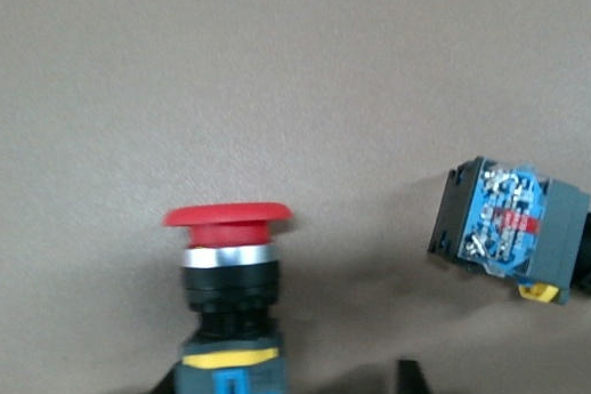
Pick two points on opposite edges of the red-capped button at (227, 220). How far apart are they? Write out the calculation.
Real size ≈ 1.2 cm
Endpoints: (226, 205), (229, 246)
Size in the image = sqrt((229 - 226)^2 + (246 - 205)^2) = 41 px
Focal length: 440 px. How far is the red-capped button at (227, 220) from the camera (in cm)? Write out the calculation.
Distance from the camera = focal length * real size / size in the image = 440 * 1.2 / 41 = 12.9 cm
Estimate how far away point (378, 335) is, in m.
0.157
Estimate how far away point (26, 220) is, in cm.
14.6
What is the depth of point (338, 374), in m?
0.155
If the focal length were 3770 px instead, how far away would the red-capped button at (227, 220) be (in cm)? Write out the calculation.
Distance from the camera = focal length * real size / size in the image = 3770 * 1.2 / 41 = 110.3 cm
